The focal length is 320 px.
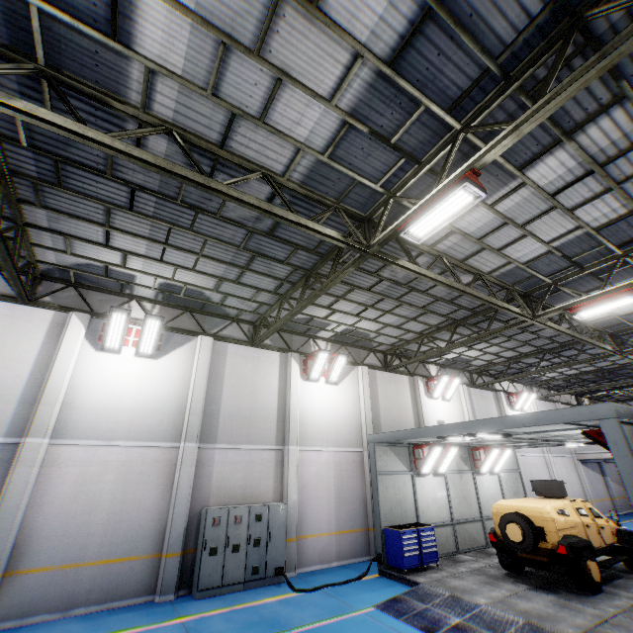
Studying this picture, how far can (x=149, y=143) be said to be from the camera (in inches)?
249

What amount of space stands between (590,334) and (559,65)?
44.3ft

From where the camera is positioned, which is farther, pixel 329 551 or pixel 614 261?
pixel 329 551

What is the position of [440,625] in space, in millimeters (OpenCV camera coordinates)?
(2836, 7061, 7230)

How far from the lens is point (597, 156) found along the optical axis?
6684 mm

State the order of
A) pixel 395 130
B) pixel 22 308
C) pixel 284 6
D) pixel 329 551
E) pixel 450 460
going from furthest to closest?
1. pixel 450 460
2. pixel 329 551
3. pixel 22 308
4. pixel 395 130
5. pixel 284 6

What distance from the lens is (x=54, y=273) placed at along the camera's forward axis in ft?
34.3

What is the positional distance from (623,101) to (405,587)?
13104 millimetres

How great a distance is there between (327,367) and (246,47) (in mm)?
12318

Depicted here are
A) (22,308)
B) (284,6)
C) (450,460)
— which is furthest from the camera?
(450,460)

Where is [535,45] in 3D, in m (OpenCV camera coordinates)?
(3.40, -4.20, 4.92)

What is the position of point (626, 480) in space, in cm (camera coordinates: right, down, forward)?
(616, 325, 629)

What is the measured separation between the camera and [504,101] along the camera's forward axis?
566cm

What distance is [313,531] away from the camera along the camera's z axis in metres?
11.9

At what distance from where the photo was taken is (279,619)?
7707 millimetres

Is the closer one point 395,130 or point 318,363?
point 395,130

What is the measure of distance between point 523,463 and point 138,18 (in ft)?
86.8

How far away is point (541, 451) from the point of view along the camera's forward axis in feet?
72.4

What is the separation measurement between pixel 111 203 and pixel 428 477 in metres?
14.8

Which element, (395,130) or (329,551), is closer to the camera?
(395,130)

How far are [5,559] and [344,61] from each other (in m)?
13.1

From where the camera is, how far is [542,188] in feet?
24.4

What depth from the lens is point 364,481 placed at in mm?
13891
